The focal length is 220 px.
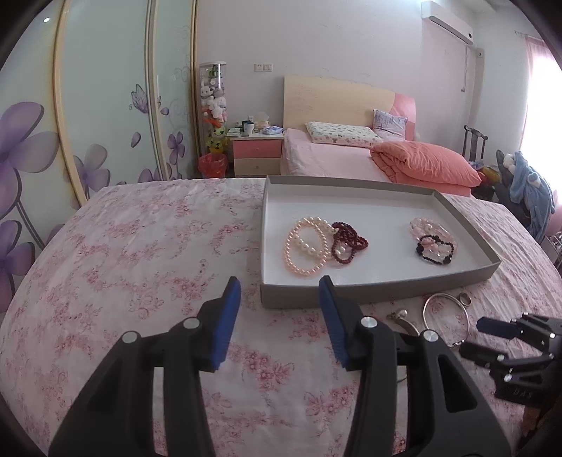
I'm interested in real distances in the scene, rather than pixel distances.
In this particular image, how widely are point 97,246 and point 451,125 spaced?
3346 millimetres

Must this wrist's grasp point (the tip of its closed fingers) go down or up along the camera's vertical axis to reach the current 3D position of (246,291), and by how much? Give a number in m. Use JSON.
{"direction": "down", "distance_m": 0.024}

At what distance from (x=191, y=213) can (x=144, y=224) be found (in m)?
0.08

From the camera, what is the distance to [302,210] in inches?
12.17

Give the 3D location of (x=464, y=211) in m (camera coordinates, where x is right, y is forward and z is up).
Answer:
(0.404, 0.345, 0.040)

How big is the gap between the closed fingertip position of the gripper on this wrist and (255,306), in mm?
67

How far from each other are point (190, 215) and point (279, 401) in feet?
0.86

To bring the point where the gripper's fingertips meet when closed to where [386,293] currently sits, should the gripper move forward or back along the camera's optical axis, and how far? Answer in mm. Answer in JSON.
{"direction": "forward", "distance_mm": 44}

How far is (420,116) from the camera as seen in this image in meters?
1.91

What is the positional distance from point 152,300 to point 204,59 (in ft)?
7.43

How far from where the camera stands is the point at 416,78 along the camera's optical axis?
1.62 meters

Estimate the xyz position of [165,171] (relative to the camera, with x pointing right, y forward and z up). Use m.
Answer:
(-0.816, 1.346, 0.413)

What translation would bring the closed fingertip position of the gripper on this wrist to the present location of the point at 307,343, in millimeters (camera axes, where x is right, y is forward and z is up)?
(22, 27, -58)

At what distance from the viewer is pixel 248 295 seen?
0.19 m

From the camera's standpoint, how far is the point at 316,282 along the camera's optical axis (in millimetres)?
206

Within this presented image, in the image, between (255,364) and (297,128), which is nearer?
(255,364)

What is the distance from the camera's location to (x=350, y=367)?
0.06 meters

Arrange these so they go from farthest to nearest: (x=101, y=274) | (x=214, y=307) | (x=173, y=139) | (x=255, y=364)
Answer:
(x=173, y=139), (x=101, y=274), (x=255, y=364), (x=214, y=307)

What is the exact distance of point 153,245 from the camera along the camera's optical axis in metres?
0.24

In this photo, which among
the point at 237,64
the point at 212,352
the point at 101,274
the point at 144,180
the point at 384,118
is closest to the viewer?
the point at 212,352

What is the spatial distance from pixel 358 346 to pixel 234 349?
119 millimetres

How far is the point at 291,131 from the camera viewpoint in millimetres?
1868

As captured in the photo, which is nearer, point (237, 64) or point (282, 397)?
point (282, 397)

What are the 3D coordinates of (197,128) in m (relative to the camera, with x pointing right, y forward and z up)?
(-0.845, 1.914, 1.031)

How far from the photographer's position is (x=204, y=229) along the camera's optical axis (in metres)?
0.27

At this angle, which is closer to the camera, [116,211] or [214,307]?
[214,307]

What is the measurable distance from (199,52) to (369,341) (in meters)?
2.40
